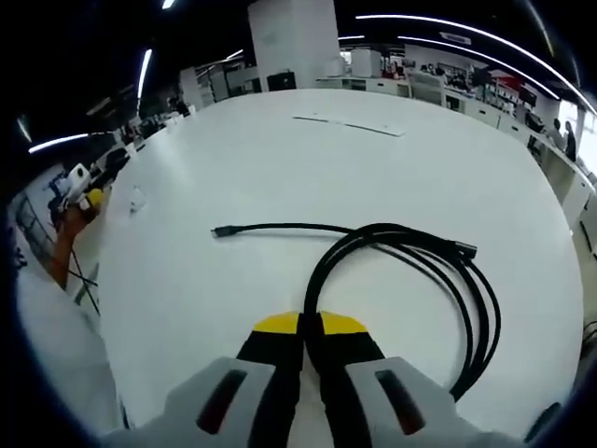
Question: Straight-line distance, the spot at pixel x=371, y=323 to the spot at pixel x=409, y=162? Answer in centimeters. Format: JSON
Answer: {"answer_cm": 24.5}

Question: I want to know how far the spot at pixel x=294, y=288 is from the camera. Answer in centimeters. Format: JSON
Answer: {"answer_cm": 14.8}

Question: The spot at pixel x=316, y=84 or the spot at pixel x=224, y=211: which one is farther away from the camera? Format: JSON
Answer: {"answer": "spot at pixel x=316, y=84"}

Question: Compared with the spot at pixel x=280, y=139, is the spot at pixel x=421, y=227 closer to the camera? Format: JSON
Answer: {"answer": true}

